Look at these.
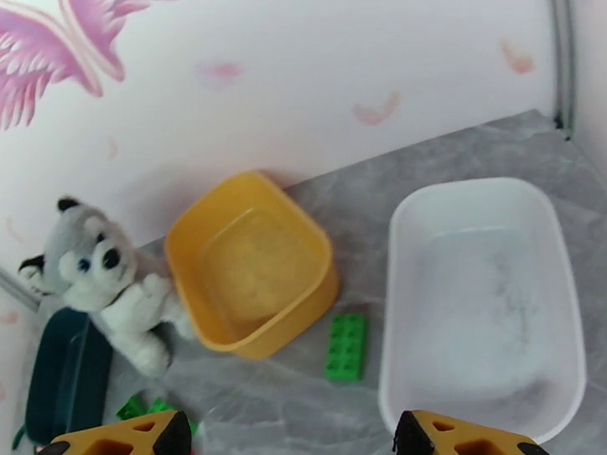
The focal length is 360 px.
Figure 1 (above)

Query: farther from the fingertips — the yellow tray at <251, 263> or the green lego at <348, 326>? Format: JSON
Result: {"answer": "yellow tray"}
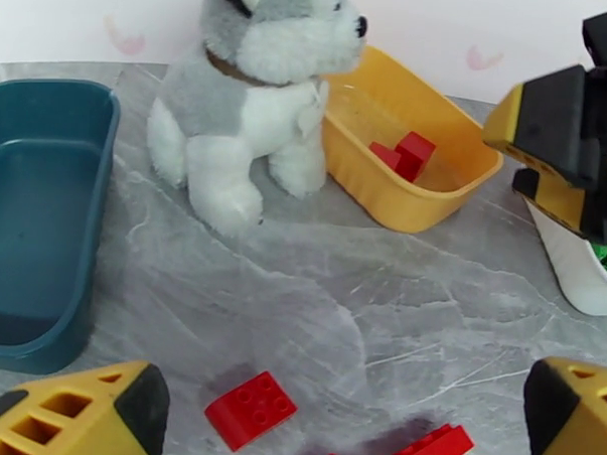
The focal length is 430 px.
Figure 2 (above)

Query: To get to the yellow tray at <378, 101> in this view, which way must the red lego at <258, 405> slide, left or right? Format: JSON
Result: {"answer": "right"}
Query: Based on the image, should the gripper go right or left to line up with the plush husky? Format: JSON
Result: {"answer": "left"}
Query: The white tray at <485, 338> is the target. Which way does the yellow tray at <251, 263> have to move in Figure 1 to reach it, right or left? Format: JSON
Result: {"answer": "right"}
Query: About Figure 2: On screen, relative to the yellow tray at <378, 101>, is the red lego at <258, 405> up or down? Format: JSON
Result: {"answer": "down"}
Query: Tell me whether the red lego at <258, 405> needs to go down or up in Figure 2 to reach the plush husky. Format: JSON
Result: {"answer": "up"}
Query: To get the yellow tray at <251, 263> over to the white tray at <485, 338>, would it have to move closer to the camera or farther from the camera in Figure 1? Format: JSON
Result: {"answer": "closer"}
